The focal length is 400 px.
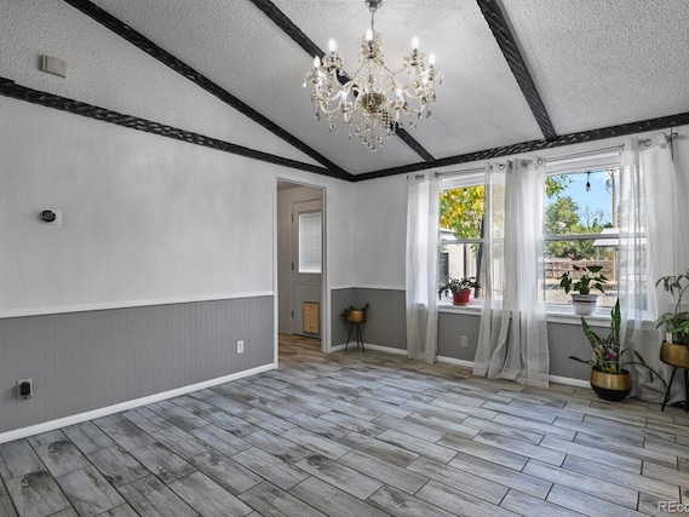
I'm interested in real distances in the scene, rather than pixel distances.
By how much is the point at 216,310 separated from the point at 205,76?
7.30ft

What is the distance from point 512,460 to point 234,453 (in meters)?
1.75

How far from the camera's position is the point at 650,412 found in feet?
10.4

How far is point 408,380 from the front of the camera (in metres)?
4.06

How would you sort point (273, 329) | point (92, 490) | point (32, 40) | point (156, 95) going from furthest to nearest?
point (273, 329) → point (156, 95) → point (32, 40) → point (92, 490)

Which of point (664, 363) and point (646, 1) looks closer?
point (646, 1)

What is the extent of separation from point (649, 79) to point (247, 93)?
11.1 ft

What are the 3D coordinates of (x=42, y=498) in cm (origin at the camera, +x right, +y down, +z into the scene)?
(-159, 126, 212)

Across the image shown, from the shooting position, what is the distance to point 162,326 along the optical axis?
11.8ft

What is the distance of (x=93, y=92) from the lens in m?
3.14

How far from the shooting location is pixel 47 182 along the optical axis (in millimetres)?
2938

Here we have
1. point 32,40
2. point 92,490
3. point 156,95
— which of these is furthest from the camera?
point 156,95

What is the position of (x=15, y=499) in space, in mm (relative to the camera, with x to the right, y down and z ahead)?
(-1722, 1260, 2109)

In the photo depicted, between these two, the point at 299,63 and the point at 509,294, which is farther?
the point at 509,294

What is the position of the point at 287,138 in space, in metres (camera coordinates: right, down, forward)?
(-0.65, -1.37, 4.58)

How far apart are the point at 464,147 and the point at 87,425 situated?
14.1 feet

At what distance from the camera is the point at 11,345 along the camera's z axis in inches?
110

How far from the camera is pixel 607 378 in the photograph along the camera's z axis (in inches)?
133

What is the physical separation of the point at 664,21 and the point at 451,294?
324cm

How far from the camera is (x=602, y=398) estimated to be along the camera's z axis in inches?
137

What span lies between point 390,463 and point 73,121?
11.0ft

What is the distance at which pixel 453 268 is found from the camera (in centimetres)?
490

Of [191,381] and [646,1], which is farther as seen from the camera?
[191,381]
